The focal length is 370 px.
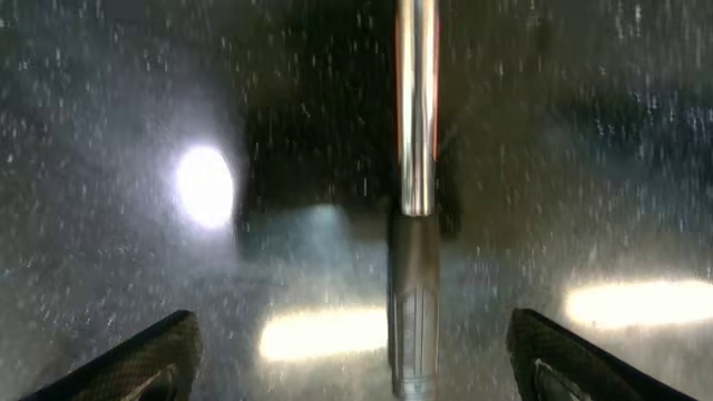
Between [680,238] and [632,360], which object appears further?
[632,360]

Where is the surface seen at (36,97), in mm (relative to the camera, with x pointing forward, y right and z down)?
(99, -87, -29)

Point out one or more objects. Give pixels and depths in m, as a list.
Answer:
- screwdriver (414,123): 0.102 m

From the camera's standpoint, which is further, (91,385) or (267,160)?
(267,160)

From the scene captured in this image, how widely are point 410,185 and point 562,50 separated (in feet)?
0.18

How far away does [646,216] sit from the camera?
12.0 centimetres

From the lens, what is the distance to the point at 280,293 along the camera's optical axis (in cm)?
12.6

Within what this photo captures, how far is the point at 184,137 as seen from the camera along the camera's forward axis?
10.5 cm

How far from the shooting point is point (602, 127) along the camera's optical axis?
10.8 centimetres

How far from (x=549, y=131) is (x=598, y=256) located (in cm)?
5.1

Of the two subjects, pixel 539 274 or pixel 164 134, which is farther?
pixel 539 274

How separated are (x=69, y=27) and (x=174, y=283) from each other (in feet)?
0.26

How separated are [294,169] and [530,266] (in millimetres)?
87

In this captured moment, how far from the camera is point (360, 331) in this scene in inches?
5.28

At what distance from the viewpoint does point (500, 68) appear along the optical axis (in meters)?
0.10

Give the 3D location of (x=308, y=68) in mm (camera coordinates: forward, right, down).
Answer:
(98, -13, -37)

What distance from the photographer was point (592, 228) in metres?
0.12

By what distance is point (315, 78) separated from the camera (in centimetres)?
9.9
